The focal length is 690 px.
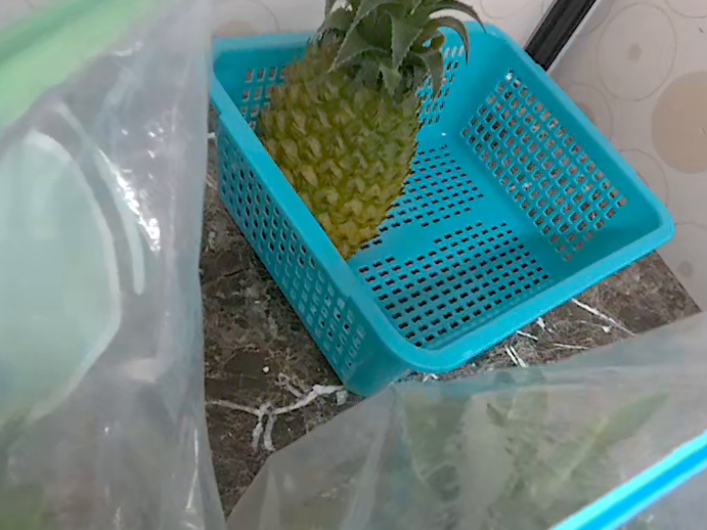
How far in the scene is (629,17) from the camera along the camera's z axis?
82.7cm

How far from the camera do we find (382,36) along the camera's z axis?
0.411 m

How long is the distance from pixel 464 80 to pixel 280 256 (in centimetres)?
30.9

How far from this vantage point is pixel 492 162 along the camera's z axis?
0.693 metres

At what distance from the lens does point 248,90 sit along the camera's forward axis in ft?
1.636

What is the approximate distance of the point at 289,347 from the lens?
0.482 m

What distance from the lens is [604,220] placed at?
0.626 metres

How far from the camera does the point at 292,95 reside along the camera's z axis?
0.456 meters

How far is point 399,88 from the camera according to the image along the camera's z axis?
1.429ft

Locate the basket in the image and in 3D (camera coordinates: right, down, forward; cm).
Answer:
(468,290), at (10.0, 2.1, 58.9)

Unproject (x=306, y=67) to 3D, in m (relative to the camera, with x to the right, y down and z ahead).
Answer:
(-0.030, -0.118, 0.450)

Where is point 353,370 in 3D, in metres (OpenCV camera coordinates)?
(0.001, 0.066, 0.452)
